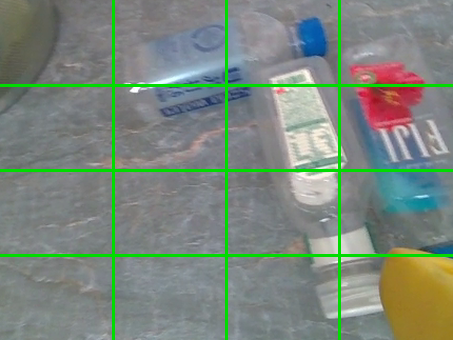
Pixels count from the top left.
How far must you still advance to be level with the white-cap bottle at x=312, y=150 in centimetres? 14.9 centimetres.
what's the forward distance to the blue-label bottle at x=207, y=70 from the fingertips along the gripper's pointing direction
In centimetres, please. 22.4 centimetres.
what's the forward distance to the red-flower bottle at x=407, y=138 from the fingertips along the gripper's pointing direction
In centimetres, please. 14.6 centimetres.
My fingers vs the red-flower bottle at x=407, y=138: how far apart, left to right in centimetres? Right: 13.6 centimetres.
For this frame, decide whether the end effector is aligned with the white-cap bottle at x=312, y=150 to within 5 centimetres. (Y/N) N.
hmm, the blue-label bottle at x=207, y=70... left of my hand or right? Right.
